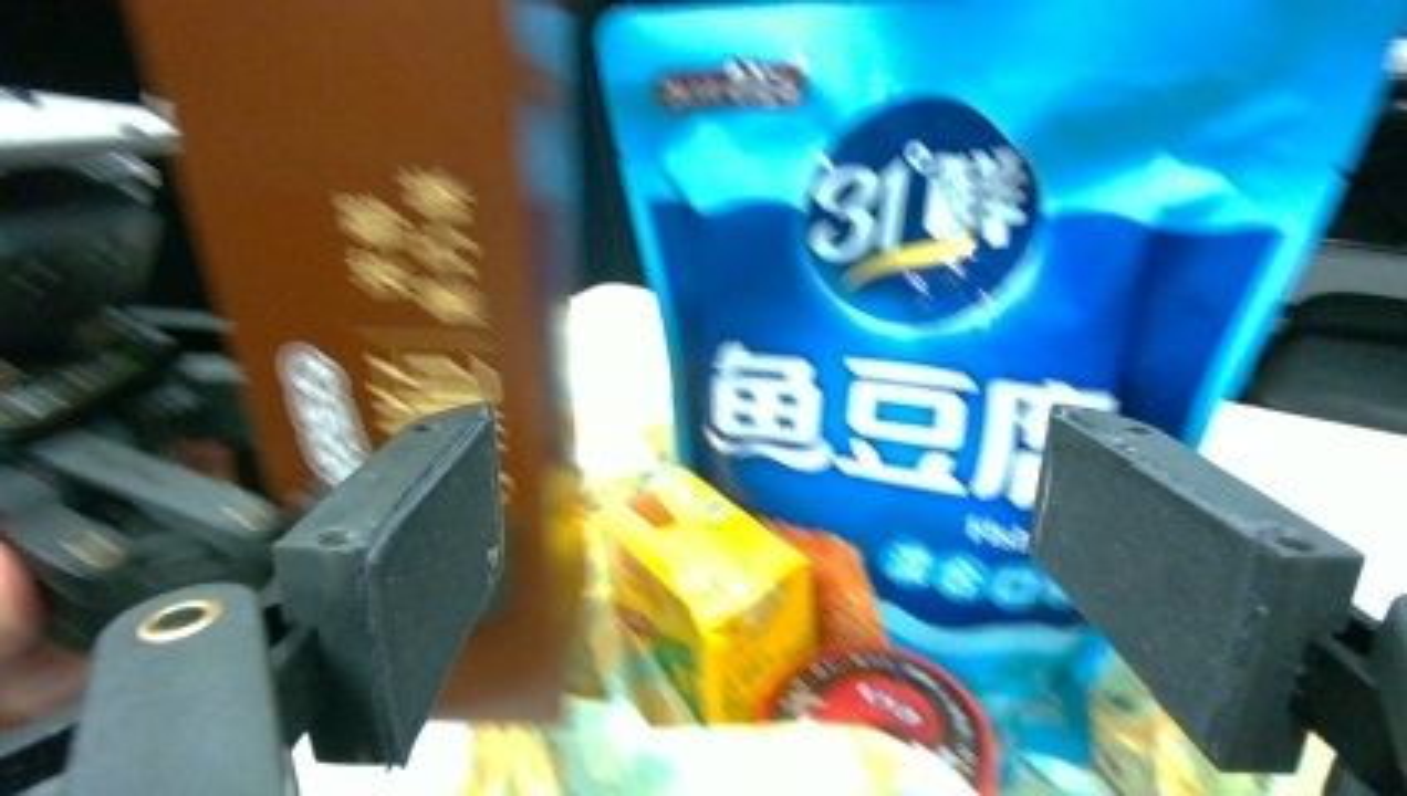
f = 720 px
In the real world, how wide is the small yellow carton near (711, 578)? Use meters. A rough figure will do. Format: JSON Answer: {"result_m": 0.08}
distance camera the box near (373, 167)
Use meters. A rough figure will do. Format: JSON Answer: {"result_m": 0.11}
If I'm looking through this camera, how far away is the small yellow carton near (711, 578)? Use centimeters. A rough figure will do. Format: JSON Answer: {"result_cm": 21}
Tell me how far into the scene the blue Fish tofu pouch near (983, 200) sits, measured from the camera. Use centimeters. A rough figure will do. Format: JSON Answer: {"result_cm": 19}
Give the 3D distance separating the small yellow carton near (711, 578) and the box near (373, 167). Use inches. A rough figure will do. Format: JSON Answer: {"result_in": 6}
